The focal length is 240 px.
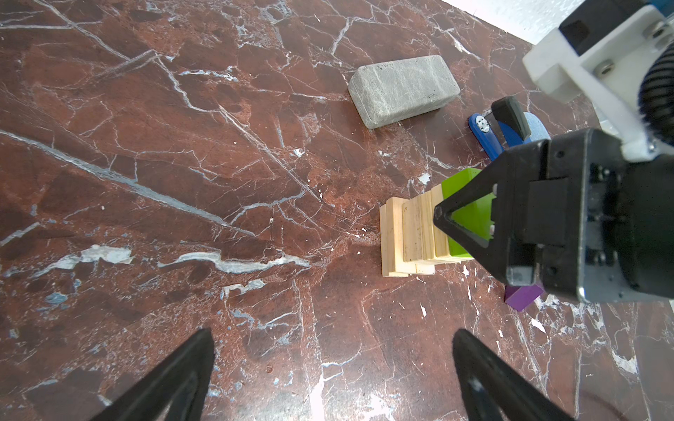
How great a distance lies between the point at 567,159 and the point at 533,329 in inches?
12.75

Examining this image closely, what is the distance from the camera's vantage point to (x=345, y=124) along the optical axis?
30.0cm

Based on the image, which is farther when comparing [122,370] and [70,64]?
[70,64]

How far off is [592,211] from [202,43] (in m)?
0.347

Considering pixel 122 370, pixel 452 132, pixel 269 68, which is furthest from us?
pixel 452 132

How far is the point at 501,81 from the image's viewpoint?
46.2 cm

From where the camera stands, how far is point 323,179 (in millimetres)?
269

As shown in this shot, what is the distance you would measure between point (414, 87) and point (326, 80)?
0.116m

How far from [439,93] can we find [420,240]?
21.6 centimetres

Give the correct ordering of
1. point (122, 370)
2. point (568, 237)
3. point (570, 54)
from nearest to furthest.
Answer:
1. point (568, 237)
2. point (570, 54)
3. point (122, 370)

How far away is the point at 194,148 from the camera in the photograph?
0.228m

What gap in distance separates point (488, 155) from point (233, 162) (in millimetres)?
381

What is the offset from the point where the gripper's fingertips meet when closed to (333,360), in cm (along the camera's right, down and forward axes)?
(-0.1, 8.1, 12.7)

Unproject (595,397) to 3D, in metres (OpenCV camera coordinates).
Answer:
(0.356, 0.240, 0.323)

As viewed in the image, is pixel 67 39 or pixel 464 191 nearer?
pixel 464 191

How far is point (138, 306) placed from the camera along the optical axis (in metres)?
0.183

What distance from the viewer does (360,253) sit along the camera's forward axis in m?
0.260

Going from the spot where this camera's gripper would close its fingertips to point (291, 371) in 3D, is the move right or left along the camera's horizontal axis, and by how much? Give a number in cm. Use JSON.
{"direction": "left", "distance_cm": 3.7}

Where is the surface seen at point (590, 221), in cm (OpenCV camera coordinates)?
(10.2, 0.5, 9.4)

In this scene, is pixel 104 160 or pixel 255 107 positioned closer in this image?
pixel 104 160

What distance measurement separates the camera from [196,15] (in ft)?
0.878

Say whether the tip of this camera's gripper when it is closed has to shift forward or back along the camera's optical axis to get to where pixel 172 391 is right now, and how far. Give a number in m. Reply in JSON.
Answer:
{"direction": "back", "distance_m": 0.022}

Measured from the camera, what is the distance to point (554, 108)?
0.508 meters

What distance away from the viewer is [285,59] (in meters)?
0.295

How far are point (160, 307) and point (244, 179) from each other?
12.3 cm

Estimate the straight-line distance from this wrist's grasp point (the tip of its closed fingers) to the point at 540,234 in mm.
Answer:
102

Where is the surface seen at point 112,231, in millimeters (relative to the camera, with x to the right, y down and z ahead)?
(-179, 17, 189)
